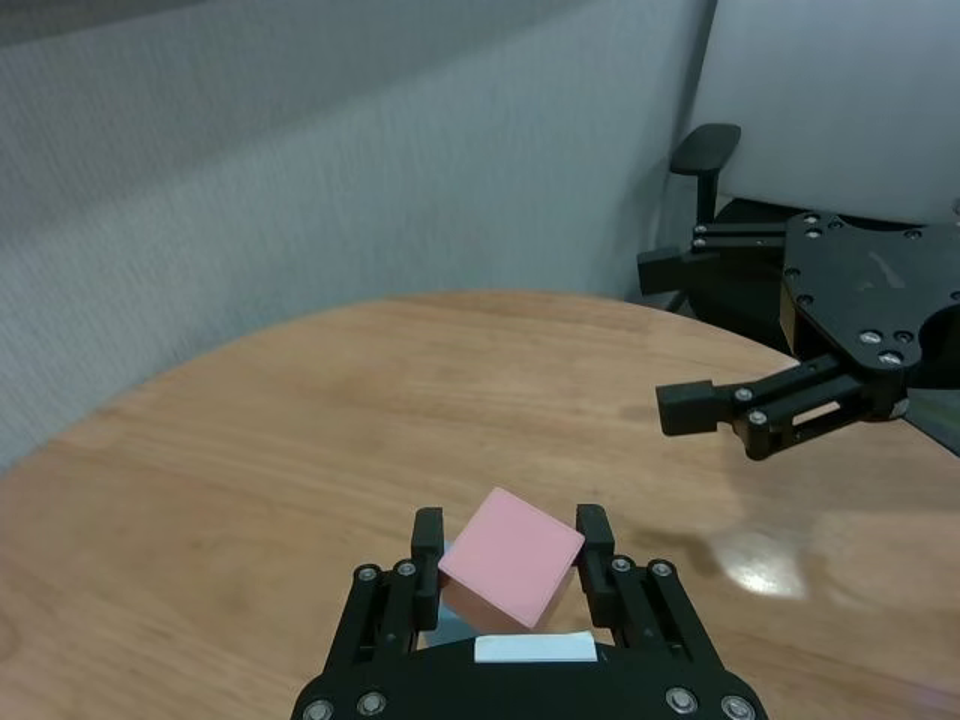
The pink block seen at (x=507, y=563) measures 1.2in across.
